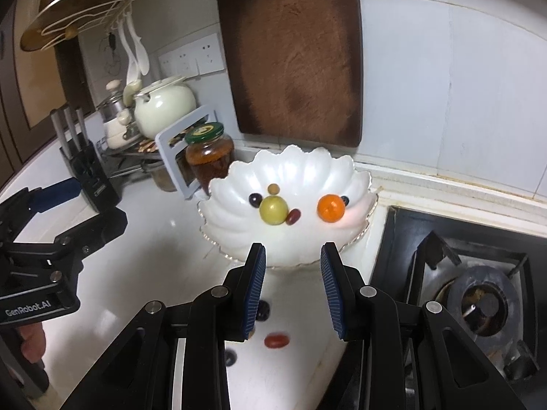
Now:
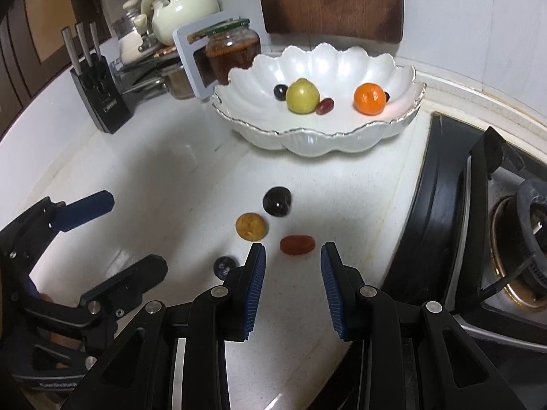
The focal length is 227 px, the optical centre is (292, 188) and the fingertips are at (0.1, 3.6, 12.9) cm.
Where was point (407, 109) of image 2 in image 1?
[361, 220]
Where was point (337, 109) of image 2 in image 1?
[303, 218]
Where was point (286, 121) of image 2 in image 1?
[261, 232]
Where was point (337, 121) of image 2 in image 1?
[304, 231]
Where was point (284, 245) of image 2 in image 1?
[267, 342]
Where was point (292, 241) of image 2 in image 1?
[272, 339]
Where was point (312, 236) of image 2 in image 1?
[287, 335]
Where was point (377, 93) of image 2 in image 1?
[336, 205]
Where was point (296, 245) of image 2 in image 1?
[276, 342]
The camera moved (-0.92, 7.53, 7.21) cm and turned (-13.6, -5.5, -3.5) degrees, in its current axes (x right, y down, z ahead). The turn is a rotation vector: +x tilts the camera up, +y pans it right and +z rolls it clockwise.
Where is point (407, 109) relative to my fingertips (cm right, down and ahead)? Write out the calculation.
In image 1: (361, 220)
Lens distortion: too large to triangulate
Estimated depth ≈ 24.1 cm
Right of the camera ≈ 14.1 cm
Down from the camera ≈ -9.7 cm
From the fingertips = (right, down, depth) - fingertips = (14.1, -9.7, 24.1) - (0.1, 3.6, 12.9) = (14.0, -13.3, 11.2) cm
Is that point where the fingertips would close? no
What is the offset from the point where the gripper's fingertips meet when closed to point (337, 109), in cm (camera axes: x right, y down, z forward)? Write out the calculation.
In image 1: (303, 218)
Lens distortion: too large to triangulate
Estimated depth ≈ 30.9 cm
Right of the camera ≈ 6.4 cm
Down from the camera ≈ -11.3 cm
From the fingertips = (right, down, depth) - fingertips = (6.4, -11.3, 30.9) - (0.1, 3.6, 12.9) = (6.3, -14.9, 18.0) cm
Is that point where the fingertips would close? no
